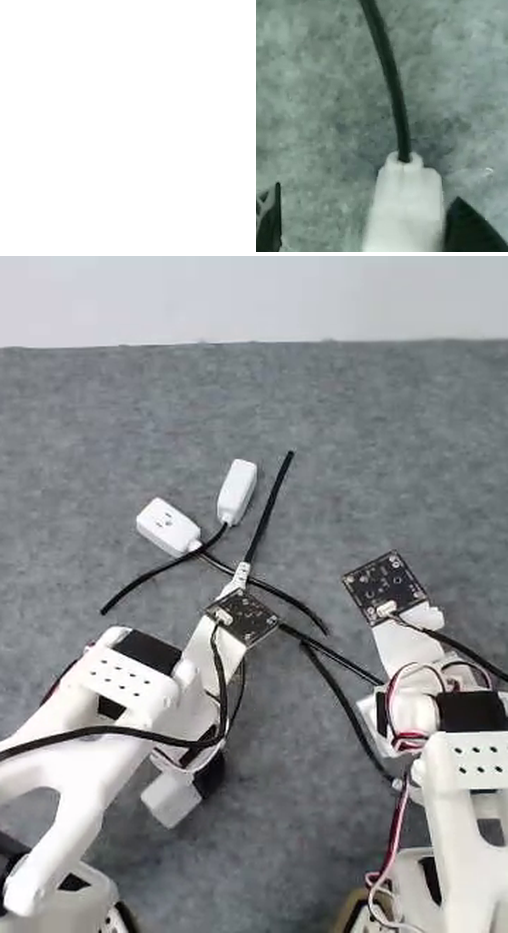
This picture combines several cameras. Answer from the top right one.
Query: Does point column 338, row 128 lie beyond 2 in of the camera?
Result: yes
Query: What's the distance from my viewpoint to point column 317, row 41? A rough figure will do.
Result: About 0.10 m from the camera.
